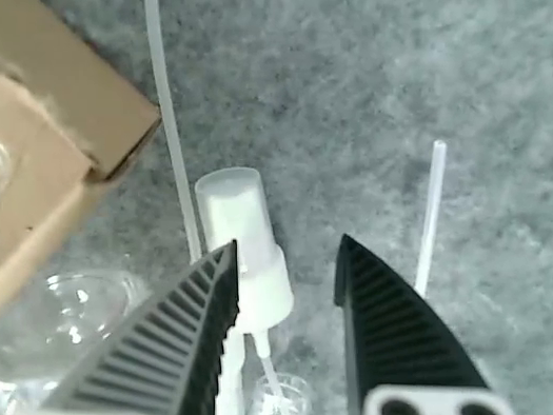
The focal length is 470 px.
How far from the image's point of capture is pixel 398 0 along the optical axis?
0.11m

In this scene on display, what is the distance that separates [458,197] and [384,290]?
0.04m

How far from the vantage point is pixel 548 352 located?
0.493 feet

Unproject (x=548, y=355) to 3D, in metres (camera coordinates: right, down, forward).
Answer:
(0.087, 0.047, 0.151)

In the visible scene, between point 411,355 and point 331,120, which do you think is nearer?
point 411,355

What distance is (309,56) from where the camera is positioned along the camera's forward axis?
115 mm

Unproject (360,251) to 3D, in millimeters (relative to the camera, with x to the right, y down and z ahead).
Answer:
(21, 11, 116)

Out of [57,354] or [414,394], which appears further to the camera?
[57,354]

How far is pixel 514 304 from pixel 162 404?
4.35 inches

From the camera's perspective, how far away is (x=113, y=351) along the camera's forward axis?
0.301ft

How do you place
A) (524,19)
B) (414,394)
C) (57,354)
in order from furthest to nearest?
(57,354), (524,19), (414,394)

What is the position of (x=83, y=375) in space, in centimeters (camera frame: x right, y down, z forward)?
(-3.5, 3.0, 8.6)

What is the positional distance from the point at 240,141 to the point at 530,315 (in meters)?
0.10

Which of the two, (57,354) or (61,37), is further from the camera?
(57,354)

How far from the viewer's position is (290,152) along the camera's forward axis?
12.5 centimetres

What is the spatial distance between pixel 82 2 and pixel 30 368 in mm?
117

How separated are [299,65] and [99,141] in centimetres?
5.7

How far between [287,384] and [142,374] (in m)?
0.08

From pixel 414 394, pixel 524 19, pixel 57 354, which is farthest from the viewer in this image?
pixel 57 354

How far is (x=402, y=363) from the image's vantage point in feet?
0.28

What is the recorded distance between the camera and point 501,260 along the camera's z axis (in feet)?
0.45

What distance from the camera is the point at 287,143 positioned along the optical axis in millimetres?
124

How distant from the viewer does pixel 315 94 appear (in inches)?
4.68
